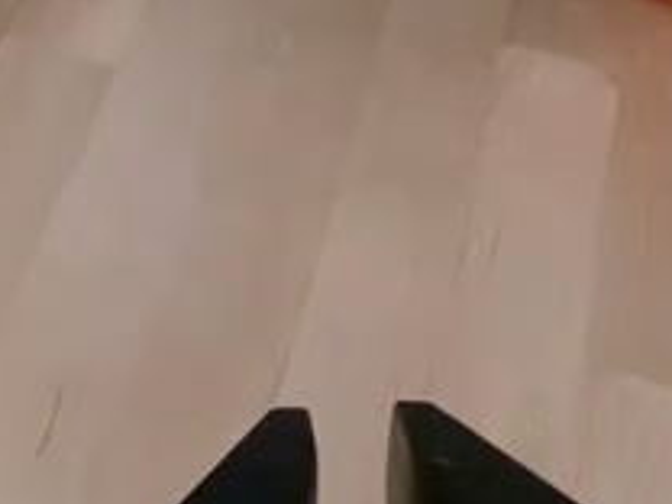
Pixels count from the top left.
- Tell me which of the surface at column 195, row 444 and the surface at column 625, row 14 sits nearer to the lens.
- The surface at column 195, row 444
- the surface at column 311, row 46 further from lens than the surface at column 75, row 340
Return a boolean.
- True
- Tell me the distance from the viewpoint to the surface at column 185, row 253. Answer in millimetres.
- 355 mm
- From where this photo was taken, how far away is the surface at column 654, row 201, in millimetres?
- 391 mm
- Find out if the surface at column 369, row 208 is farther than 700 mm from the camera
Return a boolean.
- False
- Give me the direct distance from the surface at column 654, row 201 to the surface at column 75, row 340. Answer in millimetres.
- 213 mm
